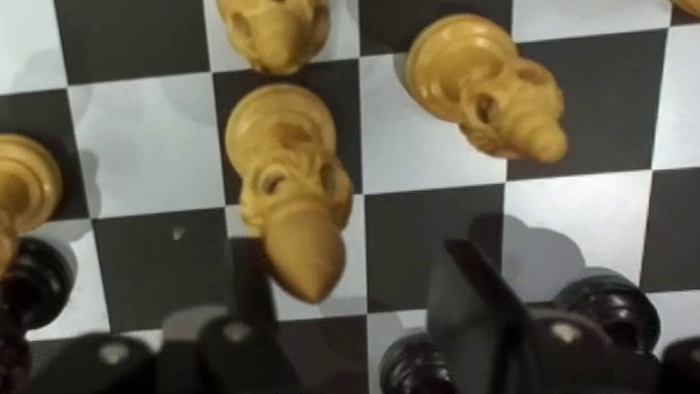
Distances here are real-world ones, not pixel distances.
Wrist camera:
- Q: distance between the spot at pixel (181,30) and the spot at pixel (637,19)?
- 11.8 cm.
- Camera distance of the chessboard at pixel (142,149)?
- 22.2 cm.
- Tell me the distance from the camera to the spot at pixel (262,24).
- 15.4 cm.
